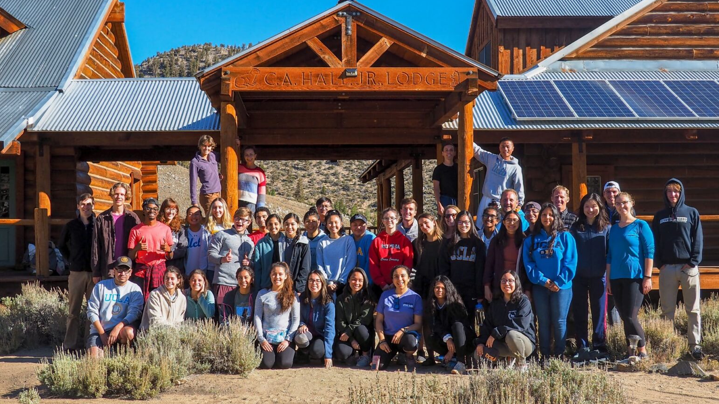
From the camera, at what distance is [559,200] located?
758 centimetres

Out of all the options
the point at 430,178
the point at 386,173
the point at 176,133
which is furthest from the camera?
the point at 430,178

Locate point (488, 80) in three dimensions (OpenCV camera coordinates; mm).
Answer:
(1749, -1660, 9203)

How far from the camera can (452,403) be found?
5383 millimetres

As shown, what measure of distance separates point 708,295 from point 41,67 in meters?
13.7

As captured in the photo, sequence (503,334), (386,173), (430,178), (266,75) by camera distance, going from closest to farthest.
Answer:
(503,334) → (266,75) → (386,173) → (430,178)

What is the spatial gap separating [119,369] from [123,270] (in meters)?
1.25

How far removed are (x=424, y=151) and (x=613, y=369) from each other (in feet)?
24.3

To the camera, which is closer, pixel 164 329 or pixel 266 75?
pixel 164 329

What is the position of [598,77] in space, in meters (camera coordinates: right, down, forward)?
(4.92, -2.57, 13.97)

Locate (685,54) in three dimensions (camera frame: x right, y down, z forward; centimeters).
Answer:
(718, -326, 1492)

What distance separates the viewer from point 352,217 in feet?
26.8

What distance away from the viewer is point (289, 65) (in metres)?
9.85

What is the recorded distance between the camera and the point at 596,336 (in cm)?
729

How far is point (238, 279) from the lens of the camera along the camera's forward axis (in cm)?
748

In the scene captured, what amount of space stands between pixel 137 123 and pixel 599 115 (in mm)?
8053

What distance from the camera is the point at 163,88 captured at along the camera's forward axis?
14738 mm

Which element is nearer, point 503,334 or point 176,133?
point 503,334

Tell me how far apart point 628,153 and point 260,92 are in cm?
794

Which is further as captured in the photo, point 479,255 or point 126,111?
point 126,111

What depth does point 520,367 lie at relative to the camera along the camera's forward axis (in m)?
6.54

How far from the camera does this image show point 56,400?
20.7 feet

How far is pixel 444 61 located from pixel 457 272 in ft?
10.5
